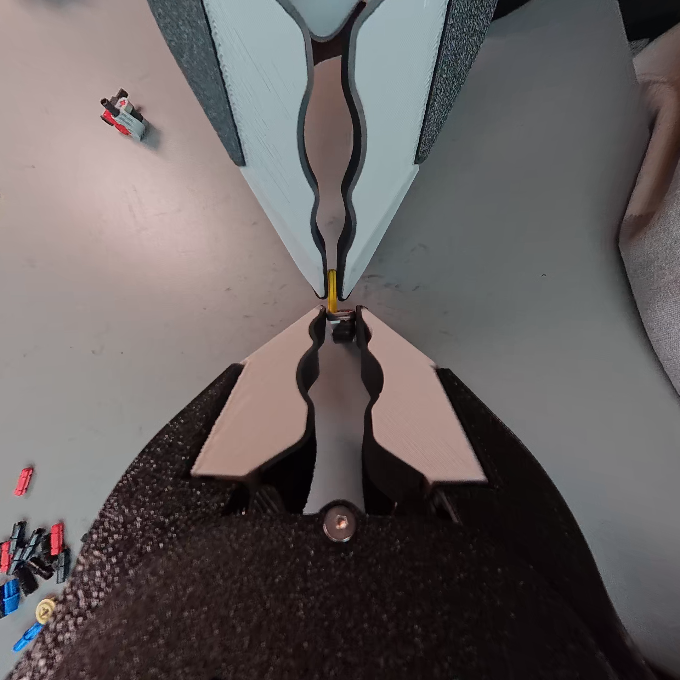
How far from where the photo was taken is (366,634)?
0.131 feet

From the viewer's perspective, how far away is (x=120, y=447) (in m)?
0.170

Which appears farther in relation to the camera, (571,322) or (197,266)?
(197,266)

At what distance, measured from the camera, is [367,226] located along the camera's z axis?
113 mm

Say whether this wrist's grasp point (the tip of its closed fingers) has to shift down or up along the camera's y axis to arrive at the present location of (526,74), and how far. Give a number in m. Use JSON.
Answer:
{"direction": "up", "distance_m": 0.142}

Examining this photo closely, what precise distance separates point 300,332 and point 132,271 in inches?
5.63

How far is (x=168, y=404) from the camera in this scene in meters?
0.170

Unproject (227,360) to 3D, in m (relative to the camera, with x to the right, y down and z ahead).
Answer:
(-0.067, 0.012, 0.169)

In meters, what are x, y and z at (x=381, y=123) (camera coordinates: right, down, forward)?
(0.013, -0.070, 0.092)

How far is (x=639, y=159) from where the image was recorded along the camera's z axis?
0.509ft

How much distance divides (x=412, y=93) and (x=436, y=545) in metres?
0.118

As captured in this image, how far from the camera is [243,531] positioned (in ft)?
0.165

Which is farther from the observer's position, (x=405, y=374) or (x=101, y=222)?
(x=101, y=222)

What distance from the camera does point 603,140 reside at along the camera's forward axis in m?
0.159

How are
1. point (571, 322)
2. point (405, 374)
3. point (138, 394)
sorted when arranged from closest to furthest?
point (405, 374) → point (571, 322) → point (138, 394)

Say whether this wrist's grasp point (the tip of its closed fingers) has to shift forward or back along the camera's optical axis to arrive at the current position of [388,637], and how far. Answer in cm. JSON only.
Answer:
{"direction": "back", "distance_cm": 11.3}

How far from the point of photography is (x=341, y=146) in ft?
0.582

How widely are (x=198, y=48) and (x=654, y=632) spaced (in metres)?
0.283

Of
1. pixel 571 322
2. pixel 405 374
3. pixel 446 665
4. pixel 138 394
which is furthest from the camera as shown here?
pixel 138 394

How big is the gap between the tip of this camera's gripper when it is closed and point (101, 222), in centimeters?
17.5

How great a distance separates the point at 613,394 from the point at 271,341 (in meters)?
0.170

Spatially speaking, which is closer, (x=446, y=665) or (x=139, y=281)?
(x=446, y=665)

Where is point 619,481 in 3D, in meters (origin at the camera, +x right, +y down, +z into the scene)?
(0.135, 0.069, 0.138)

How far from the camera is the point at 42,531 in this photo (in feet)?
0.546

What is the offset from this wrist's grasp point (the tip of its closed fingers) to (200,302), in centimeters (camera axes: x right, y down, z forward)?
(-8.6, -0.9, 2.3)

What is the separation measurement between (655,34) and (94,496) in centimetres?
44.1

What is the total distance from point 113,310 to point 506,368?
23.7 centimetres
